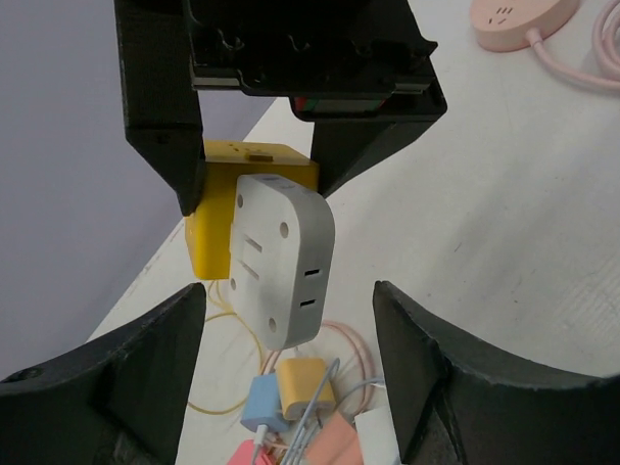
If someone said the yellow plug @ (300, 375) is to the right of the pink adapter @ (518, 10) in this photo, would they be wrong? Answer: Yes
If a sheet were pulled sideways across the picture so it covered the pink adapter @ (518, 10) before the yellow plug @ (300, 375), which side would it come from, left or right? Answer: Right
